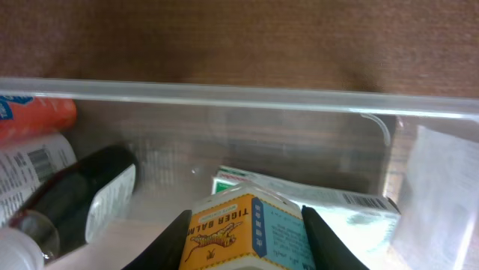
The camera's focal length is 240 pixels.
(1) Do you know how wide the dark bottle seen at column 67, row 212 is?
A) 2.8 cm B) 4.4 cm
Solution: B
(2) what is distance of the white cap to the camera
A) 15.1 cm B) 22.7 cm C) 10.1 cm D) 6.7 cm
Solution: C
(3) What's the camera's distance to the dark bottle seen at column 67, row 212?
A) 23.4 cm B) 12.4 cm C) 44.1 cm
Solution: B
